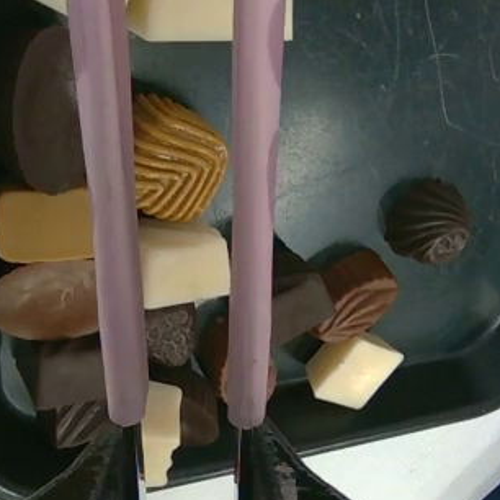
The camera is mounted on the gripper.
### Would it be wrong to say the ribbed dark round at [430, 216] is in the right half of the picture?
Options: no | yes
no

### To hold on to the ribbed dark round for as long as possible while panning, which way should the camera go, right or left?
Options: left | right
right

